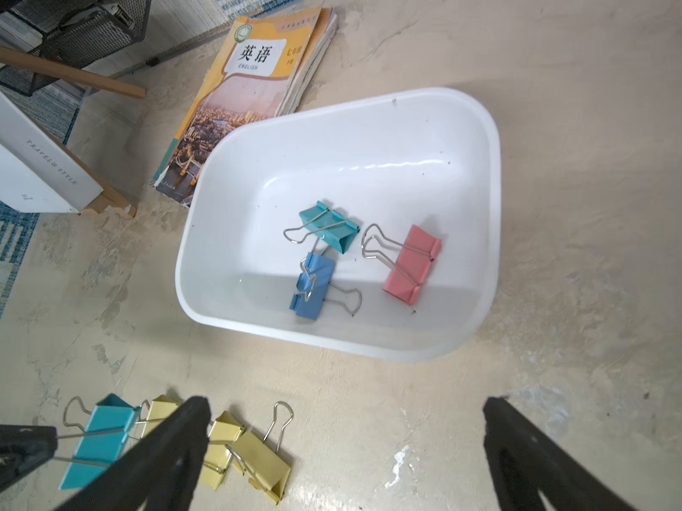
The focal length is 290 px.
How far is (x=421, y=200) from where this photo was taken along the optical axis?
0.787ft

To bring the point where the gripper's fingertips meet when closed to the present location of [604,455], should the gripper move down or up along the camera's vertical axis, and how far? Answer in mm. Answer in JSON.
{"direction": "down", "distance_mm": 54}

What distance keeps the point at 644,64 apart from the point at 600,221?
114 mm

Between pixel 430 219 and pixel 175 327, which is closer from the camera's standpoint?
pixel 430 219

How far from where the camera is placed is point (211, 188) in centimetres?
27.3

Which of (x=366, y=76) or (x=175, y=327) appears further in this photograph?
(x=175, y=327)

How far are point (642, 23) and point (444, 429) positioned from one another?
308 mm

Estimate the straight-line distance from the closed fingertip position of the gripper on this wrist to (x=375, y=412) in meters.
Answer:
0.137

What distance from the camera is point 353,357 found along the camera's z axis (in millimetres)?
233

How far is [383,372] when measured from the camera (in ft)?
0.723

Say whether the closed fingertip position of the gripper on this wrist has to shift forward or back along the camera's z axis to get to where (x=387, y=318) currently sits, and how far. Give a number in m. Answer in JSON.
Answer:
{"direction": "forward", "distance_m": 0.132}

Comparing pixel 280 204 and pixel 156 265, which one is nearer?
pixel 280 204

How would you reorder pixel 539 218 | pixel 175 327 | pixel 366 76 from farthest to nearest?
pixel 175 327 > pixel 366 76 > pixel 539 218

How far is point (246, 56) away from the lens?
38.2cm

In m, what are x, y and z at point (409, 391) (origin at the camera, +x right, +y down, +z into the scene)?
(0.050, 0.093, 0.210)

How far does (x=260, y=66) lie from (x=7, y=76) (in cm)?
47.3

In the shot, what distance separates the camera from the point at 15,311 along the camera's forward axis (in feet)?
1.641

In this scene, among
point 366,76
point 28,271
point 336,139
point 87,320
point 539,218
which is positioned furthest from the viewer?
point 28,271

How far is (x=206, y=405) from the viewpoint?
3.89 inches

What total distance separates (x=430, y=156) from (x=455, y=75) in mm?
81

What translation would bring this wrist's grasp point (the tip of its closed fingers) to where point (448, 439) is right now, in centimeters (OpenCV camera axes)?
(7.0, 6.5, 9.6)

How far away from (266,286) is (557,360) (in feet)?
0.780

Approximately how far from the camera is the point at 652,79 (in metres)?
0.193

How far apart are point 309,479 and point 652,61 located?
0.379m

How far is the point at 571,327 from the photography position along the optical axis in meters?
0.179

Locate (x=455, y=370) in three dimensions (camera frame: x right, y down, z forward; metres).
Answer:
(0.081, 0.075, 0.200)

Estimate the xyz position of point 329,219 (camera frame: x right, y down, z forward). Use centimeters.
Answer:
(-1.0, -3.1, 26.3)
